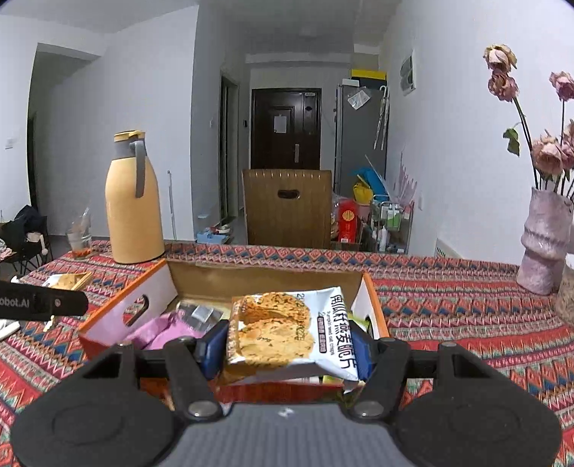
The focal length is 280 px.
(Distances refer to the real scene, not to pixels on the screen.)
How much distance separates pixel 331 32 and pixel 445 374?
410.1cm

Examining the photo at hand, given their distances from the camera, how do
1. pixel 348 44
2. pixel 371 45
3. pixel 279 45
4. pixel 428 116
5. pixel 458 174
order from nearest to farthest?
1. pixel 458 174
2. pixel 428 116
3. pixel 371 45
4. pixel 348 44
5. pixel 279 45

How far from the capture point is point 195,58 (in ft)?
7.89

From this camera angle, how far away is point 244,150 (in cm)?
446.3

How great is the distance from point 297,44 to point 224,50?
3.990ft

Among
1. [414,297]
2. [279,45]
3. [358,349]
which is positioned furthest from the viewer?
[279,45]

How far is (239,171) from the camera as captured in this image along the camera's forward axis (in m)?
4.30

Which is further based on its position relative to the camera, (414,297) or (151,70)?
(151,70)

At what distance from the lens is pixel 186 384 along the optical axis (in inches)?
2.43

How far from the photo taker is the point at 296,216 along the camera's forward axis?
3.961 feet

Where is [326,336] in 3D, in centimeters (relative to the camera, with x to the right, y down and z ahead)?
(1.8, 4.5, 11.8)

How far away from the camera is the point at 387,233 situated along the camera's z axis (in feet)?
6.56

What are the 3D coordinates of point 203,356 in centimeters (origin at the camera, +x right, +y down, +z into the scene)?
(-2.9, 4.2, 8.7)

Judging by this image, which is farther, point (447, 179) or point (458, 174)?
point (447, 179)

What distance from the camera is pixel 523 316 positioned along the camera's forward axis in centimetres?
37.5

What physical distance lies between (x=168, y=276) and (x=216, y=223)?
3.15m

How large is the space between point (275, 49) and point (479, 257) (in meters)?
4.34

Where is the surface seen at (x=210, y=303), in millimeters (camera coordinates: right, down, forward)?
(-125, 112, 439)

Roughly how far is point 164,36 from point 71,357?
126.74 inches

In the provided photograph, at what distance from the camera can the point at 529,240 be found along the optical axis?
47.5 cm

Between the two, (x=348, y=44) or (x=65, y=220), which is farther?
(x=348, y=44)

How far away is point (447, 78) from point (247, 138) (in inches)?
149.48

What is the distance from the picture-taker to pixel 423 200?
170.9 cm
